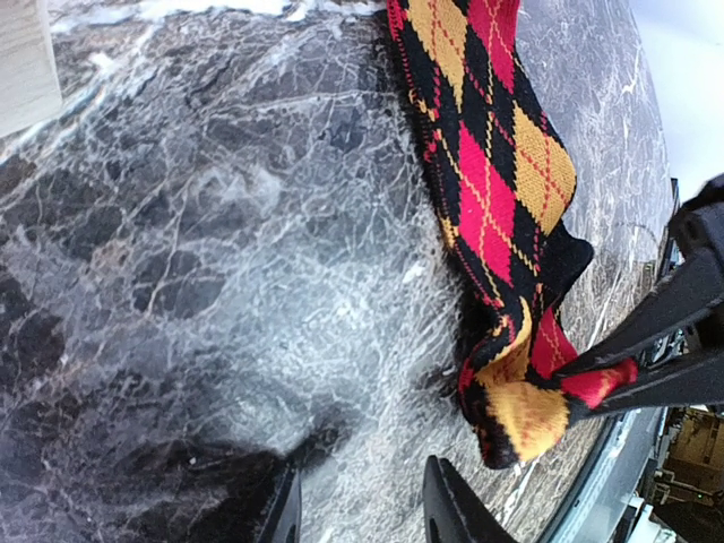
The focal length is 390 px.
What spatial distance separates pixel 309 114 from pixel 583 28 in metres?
0.239

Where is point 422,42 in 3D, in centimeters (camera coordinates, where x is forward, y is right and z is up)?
(10.0, 2.1, 6.8)

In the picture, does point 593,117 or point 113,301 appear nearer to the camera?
point 113,301

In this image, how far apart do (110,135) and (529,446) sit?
14.2cm

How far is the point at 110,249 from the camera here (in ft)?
0.220

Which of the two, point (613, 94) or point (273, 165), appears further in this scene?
point (613, 94)

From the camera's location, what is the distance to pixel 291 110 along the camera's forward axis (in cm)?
8.7

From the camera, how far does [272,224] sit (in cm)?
8.8

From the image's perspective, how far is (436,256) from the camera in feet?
0.395

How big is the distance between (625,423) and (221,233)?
1.429 ft

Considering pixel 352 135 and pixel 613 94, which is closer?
pixel 352 135

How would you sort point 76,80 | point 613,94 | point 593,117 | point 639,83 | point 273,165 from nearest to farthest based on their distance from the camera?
point 76,80 → point 273,165 → point 593,117 → point 613,94 → point 639,83

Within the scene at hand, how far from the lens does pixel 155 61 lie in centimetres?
6.7

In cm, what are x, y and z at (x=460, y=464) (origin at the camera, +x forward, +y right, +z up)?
(14.3, 4.5, -7.9)

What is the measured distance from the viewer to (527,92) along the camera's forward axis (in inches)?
5.24

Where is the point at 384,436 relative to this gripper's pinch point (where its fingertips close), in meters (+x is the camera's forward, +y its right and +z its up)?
(0.022, 0.008, 0.003)

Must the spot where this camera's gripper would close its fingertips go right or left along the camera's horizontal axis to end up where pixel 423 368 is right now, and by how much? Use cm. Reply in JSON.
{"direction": "right", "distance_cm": 2.1}

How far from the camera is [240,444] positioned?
0.087m

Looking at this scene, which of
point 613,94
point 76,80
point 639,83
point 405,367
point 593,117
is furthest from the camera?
point 639,83

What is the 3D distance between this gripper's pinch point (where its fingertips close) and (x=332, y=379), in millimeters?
28

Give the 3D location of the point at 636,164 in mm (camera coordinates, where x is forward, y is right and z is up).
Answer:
(273, 253, 96)

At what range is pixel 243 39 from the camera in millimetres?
78

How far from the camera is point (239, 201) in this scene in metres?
0.082

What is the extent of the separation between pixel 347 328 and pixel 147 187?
0.061m

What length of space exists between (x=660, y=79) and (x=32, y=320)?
674 mm

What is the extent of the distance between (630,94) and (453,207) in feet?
1.005

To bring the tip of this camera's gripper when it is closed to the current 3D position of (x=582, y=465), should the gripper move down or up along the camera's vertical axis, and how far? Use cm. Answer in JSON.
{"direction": "down", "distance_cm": 10.6}
